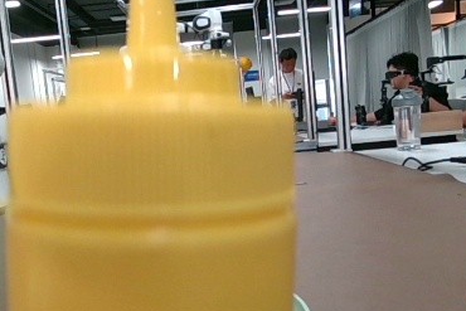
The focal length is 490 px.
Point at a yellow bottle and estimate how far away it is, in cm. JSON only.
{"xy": [153, 249], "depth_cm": 7.8}
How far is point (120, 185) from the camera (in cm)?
7.7
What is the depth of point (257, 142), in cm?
8.5
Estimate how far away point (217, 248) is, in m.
0.081
